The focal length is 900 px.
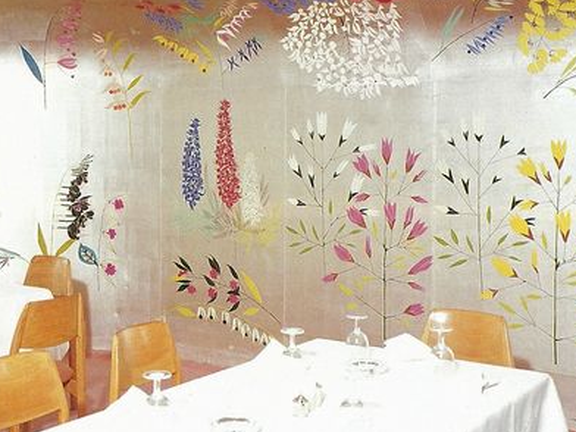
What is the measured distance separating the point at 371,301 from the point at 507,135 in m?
1.31

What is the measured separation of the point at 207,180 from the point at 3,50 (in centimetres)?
176

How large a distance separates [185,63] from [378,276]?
2023mm

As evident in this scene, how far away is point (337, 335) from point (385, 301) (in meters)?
0.41

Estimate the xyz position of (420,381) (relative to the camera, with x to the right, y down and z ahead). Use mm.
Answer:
(443, 555, 3101)

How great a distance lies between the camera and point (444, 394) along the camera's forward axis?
9.65 ft

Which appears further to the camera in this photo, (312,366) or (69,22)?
(69,22)

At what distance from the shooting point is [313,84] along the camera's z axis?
5749 mm

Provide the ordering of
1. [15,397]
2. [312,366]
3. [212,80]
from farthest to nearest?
[212,80] > [312,366] > [15,397]

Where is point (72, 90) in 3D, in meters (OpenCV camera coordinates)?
(-1.59, -0.93, 6.54)

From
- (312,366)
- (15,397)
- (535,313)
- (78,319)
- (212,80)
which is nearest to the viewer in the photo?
(15,397)

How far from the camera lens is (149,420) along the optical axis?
258cm

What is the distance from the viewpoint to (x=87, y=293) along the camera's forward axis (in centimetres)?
666

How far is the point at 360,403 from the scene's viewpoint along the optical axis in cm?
276

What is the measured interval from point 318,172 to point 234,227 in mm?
764

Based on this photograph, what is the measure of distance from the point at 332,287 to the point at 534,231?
1323mm

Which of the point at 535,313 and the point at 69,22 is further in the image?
the point at 69,22

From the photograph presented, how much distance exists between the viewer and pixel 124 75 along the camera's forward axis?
6475mm

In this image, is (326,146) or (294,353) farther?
(326,146)

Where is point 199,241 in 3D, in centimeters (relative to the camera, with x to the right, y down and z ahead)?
(-63, 18, 634)

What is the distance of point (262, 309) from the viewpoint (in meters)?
6.10

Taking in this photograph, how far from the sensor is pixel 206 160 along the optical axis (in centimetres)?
627

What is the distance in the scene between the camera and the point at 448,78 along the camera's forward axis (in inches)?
207
